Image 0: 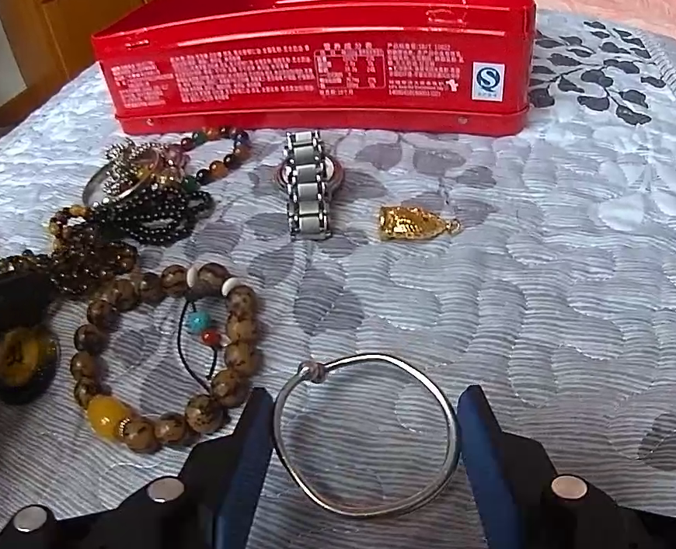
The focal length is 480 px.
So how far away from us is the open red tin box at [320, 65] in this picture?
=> about 8.6 in
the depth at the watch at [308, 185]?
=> about 7.4 in
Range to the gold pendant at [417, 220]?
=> about 7.2 in
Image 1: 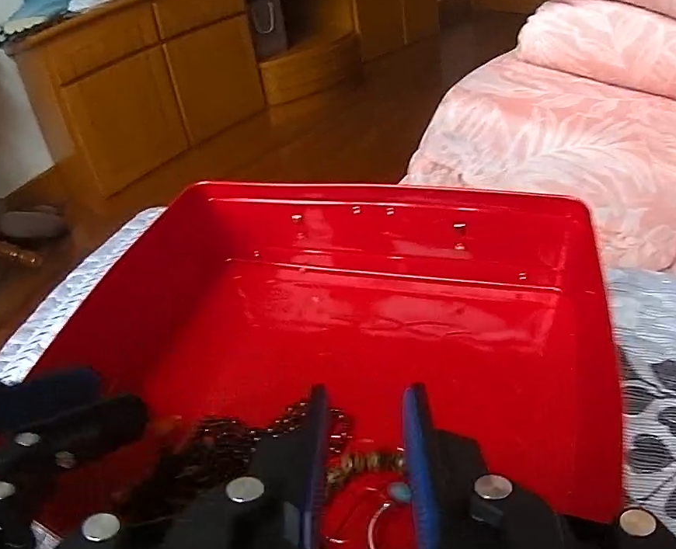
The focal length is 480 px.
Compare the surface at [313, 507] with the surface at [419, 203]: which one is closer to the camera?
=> the surface at [313, 507]
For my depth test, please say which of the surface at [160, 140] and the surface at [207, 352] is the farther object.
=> the surface at [160, 140]
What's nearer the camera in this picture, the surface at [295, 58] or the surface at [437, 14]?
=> the surface at [295, 58]
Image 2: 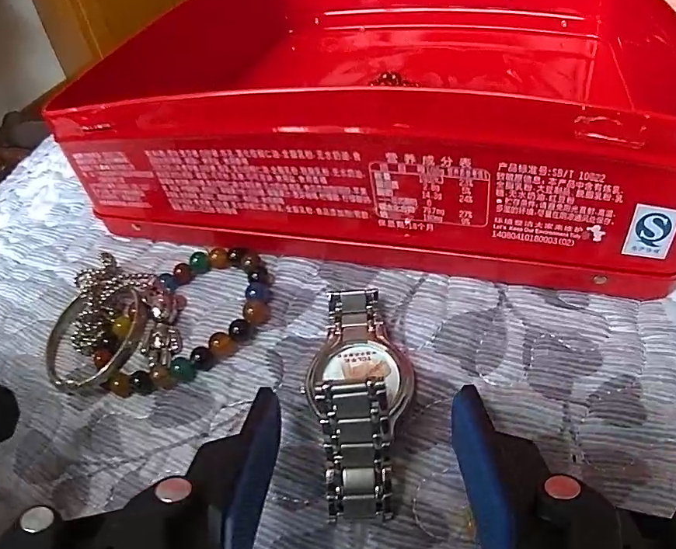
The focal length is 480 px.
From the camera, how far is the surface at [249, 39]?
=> about 11.5 in
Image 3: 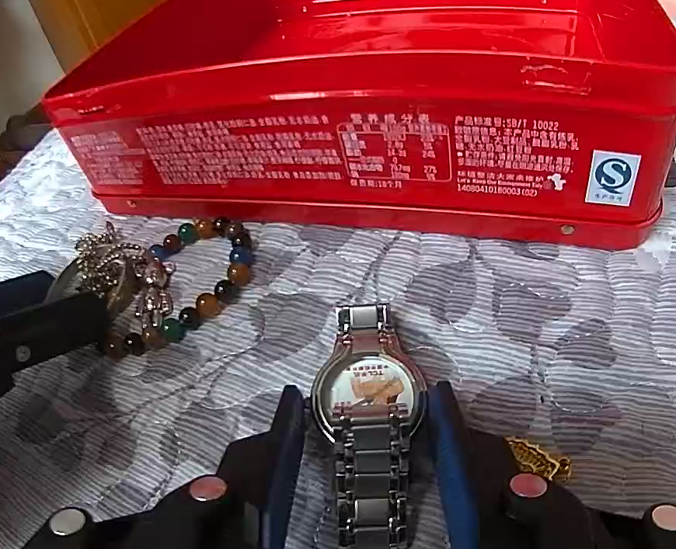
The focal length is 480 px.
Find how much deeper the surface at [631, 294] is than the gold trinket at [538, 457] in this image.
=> about 1.1 in
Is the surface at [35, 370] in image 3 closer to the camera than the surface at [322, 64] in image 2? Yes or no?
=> yes
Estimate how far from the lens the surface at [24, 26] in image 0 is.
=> about 49.2 in
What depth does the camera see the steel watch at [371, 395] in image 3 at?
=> about 4.8 in
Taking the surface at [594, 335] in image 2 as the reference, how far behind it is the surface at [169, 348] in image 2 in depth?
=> about 1.1 in
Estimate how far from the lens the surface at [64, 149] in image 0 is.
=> about 11.2 in
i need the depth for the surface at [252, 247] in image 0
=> about 7.5 in
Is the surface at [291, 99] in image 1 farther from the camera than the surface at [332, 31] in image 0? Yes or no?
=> yes
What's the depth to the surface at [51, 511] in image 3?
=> about 4.8 in
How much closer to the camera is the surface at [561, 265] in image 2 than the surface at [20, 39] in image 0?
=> 47.0 in
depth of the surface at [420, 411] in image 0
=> about 5.3 in
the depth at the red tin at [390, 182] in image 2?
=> about 5.3 in
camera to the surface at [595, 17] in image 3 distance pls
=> about 9.0 in
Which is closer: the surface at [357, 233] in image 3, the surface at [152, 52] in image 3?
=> the surface at [357, 233] in image 3
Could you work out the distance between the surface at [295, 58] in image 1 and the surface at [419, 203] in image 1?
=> about 68.9 in
